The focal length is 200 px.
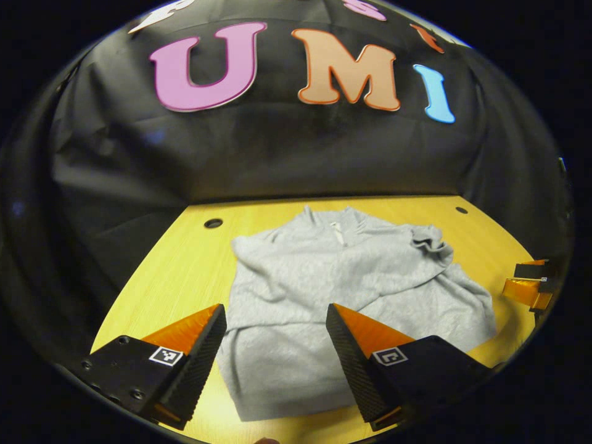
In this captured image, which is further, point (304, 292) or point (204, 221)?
point (204, 221)

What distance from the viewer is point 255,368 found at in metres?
0.165

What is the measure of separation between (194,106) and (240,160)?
0.211m

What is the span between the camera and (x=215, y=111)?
385 mm

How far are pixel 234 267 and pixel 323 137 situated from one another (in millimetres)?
436

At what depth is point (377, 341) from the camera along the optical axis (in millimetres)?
81

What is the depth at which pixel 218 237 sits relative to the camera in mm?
420

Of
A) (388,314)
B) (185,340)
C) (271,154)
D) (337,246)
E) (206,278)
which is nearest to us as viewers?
(185,340)

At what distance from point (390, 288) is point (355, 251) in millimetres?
86

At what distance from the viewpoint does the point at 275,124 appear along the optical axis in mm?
447

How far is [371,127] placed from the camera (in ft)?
1.592

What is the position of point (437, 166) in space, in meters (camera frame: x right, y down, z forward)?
(0.553, -0.242, 0.592)

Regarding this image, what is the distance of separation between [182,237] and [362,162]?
55.2 cm

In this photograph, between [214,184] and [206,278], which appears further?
[214,184]

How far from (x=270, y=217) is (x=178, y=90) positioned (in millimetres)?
461

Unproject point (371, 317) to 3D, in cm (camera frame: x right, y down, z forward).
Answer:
(10.8, 14.8, 23.1)

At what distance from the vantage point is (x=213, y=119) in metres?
0.398

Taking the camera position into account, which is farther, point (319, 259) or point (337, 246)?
point (337, 246)

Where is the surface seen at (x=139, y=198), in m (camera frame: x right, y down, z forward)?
(-0.468, -0.084, 0.453)

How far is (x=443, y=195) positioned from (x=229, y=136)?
0.860m

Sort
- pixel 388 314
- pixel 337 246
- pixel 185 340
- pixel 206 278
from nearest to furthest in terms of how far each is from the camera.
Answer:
pixel 185 340
pixel 388 314
pixel 206 278
pixel 337 246

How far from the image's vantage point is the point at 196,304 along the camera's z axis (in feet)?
0.823

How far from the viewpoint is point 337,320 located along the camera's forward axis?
11.4 cm
